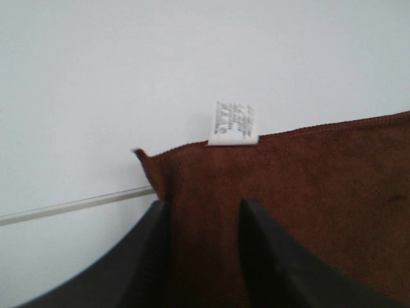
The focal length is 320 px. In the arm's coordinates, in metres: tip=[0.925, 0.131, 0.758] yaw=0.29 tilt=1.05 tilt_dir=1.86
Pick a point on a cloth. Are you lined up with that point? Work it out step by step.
Cloth: pixel (321, 192)
Going straight down, the gripper lands at: (201, 255)
Error right in the image ≈ 0.066 m
Error up in the image ≈ 0.037 m
Image right, in the arm's axes = (cos(yaw), sin(yaw)) = (cos(0.29), sin(0.29)) = (0.958, 0.286)
Image up, in the arm's axes = (-sin(yaw), cos(yaw)) = (-0.286, 0.958)
Move = error right · image right + error up · image up = 0.066 · (0.958, 0.286) + 0.037 · (-0.286, 0.958) = (0.053, 0.054) m
Target = tip + move = (0.925, 0.131) + (0.053, 0.054) = (0.978, 0.185) m
Distance to move = √(0.053² + 0.054²) = 0.076 m
Lined up (within 0.02 m)? 0.076 ≥ 0.02, so no
